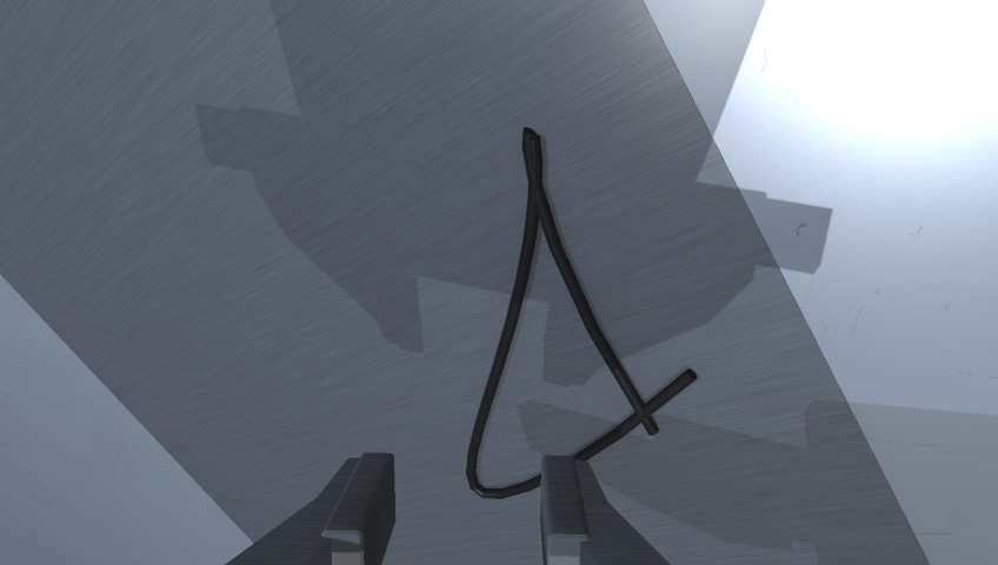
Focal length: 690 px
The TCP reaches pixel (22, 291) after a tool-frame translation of 18 cm to the left, 2 cm up and 11 cm forward.
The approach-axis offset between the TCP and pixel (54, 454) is 16 cm.
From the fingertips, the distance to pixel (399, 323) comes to 6 cm.
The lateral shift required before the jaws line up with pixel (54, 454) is 21 cm to the left.
